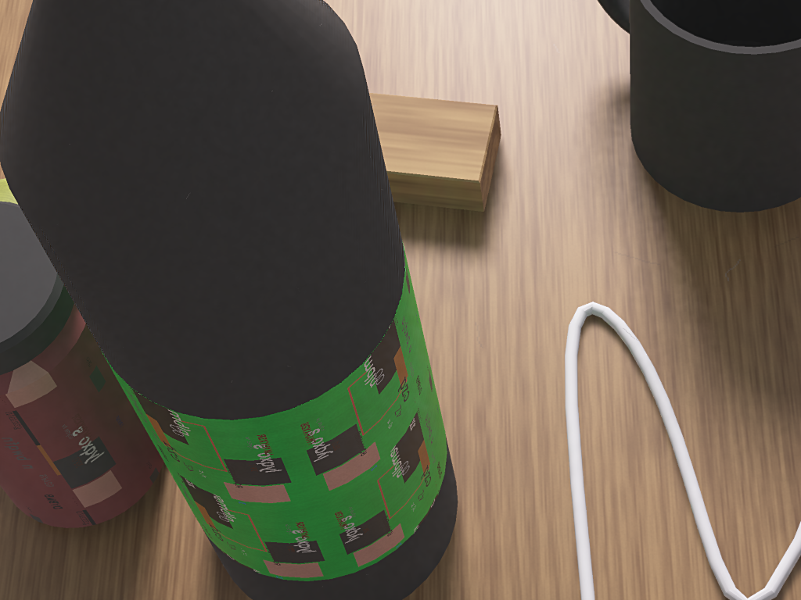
Using depth, how far is the spot at (761, 41) from the spot at (202, 551)? Reply in plain English.
Answer:
29.7cm or so.
What is the depth value of the spot at (113, 381)? Reply in plain English.
Answer:
Depth: 54.5cm.
depth of the spot at (761, 41)
Reply in plain English.
Answer:
Looks like 66.6cm.
More than 100cm between the camera and the spot at (448, 416)?
Answer:
no
Give the depth of the spot at (777, 23) relative to the camera. Reply in plain English.
Answer:
Close to 65.4cm.
In this image, is the spot at (202, 551) over 40cm away from the camera?
Answer:
yes
How much distance separates the camera from the spot at (532, 301)? Reply in plain English.
Answer:
It's 62.4cm away.
